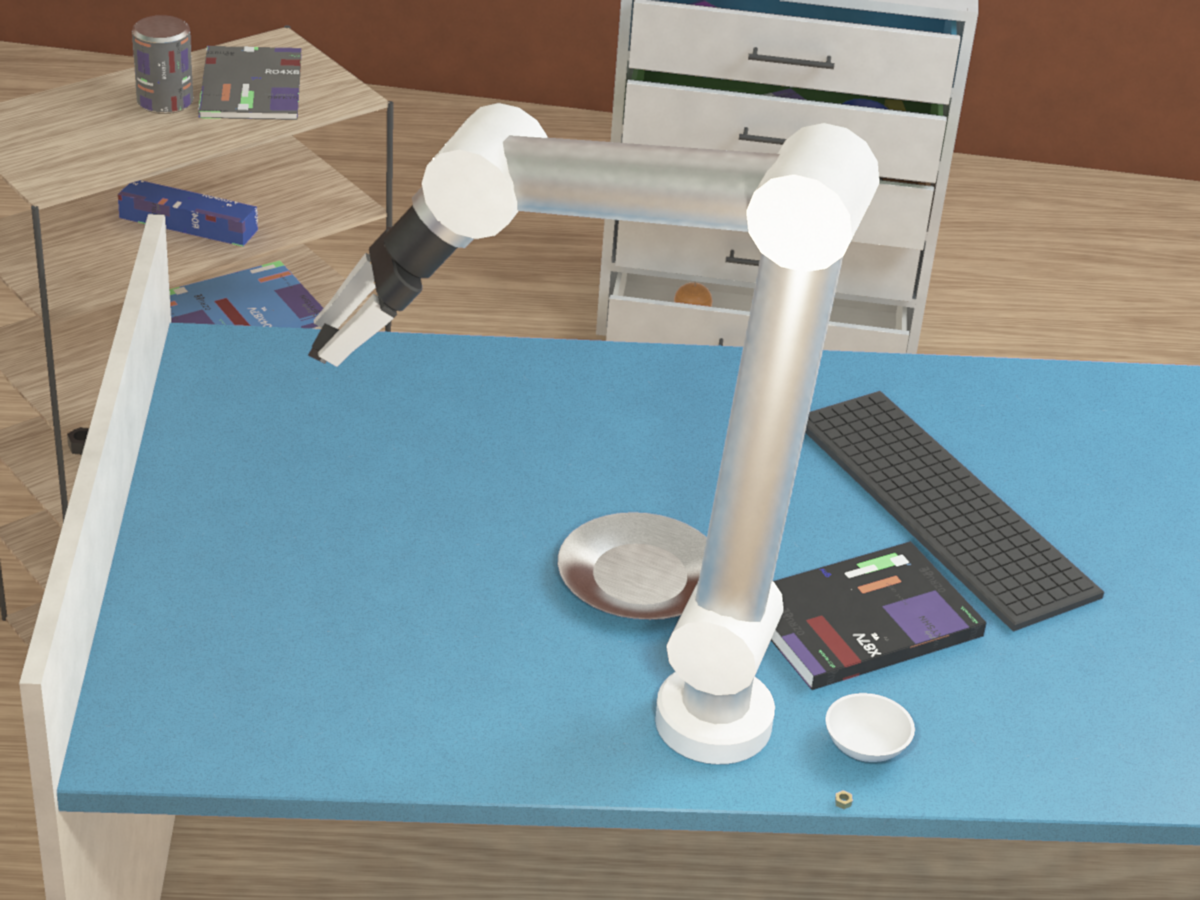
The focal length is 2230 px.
How far away from the viewer does the point at 262,402 sit?
Somewhere near 2.7 m.
How far from the plate at 633,564 is the book at 869,615?
It's about 0.3 m.
In this photo, does the plate at 633,564 lie less than 1.4 m from the point the shot was taken from?
no
What is the distance between the camera and the nut at 845,797?
About 2.2 m.
What's the camera's distance to the book at 869,615?
That's 2.4 m.
What depth does the camera see the point at 810,198 at?
1.9 m or so.
Which object has the greater depth, the point at 1162,425 or the point at 734,541?
Farther: the point at 1162,425
